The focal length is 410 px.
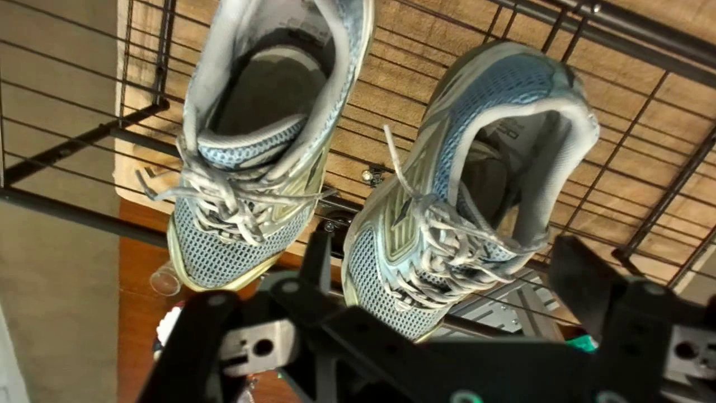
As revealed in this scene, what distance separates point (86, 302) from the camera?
174.2 cm

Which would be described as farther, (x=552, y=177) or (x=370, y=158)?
(x=370, y=158)

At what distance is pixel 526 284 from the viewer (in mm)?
738

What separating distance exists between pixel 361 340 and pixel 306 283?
1.35 inches

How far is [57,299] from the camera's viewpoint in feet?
5.719

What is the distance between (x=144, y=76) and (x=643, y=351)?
667 mm

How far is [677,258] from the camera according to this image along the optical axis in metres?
0.693

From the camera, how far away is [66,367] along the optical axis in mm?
1927

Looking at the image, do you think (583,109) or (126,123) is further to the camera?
(126,123)

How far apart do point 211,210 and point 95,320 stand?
1.915 m

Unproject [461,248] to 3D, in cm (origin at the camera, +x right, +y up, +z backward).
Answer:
(5.5, -2.5, -22.7)

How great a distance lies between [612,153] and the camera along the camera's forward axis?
60.7 centimetres

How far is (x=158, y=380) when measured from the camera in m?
0.081

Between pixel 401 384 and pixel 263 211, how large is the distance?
216 millimetres

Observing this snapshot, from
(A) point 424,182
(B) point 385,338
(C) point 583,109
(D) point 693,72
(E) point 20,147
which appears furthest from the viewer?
(E) point 20,147

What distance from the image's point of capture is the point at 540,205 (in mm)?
241

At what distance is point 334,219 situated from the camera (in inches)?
26.93

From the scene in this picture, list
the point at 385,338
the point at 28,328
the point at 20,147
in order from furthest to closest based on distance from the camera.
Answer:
1. the point at 28,328
2. the point at 20,147
3. the point at 385,338

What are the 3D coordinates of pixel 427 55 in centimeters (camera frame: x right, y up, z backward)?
(8.9, 20.2, -56.0)

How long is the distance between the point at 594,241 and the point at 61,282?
1.942 metres

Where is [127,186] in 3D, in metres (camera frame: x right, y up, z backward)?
(-0.388, 0.028, -0.682)

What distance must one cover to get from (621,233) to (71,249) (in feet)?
6.032

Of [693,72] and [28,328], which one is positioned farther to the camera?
[28,328]
